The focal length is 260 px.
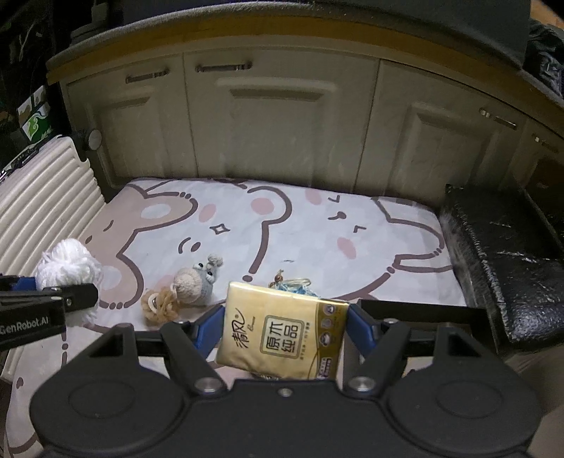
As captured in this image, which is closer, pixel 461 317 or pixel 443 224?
pixel 461 317

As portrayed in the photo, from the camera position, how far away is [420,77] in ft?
1.052

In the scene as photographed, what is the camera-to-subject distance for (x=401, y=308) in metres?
0.285

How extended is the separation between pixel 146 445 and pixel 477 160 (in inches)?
22.43

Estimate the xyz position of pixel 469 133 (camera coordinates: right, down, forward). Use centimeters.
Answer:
(33.2, -20.6, 35.9)

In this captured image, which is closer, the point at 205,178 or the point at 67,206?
the point at 67,206

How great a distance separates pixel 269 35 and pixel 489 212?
1.625 ft

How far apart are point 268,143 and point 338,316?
432mm

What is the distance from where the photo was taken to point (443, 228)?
1.486ft

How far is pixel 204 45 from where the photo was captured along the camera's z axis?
328 millimetres

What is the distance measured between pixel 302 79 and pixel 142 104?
324 millimetres

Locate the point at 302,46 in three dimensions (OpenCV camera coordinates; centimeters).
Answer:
(2.4, -31.6, 32.4)

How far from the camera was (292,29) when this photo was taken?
303mm

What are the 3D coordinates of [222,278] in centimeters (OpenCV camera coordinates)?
(-9.3, 4.6, 37.0)

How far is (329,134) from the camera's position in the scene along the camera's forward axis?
0.440 m

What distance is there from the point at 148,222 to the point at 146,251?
69 mm

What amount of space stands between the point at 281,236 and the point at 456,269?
1.039 feet

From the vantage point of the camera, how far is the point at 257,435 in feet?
0.133

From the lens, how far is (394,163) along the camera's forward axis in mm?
451

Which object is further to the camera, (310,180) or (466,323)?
(310,180)

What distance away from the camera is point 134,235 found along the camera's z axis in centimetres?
38.8
